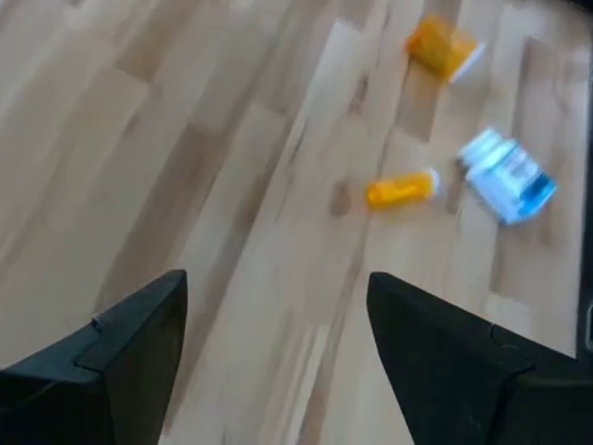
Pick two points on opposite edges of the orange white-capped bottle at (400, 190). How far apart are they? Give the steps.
True size ≈ 6.6 cm
Edge pixels: (367, 198), (438, 181)
Apparent size = √((438 - 367)² + (198 - 181)²) = 73 px
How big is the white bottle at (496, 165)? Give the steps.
True size ≈ 8.6 cm
Edge pixels: (473, 139), (537, 212)
Apparent size = √((537 - 473)² + (212 - 139)²) = 97 px
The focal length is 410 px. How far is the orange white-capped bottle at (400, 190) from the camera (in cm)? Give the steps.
Distance from the camera = focal length · true size / apparent size = 410 · 6.6 / 73 = 37.1 cm
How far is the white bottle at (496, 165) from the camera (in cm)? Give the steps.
Distance from the camera = focal length · true size / apparent size = 410 · 8.6 / 97 = 36.4 cm
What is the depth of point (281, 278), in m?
0.334
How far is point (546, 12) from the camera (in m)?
0.515
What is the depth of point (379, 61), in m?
0.430
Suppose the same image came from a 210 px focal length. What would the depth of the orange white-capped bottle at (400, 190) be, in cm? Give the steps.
Distance from the camera = focal length · true size / apparent size = 210 · 6.6 / 73 = 19.0 cm
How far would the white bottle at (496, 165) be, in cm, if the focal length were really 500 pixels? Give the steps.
Distance from the camera = focal length · true size / apparent size = 500 · 8.6 / 97 = 44.3 cm
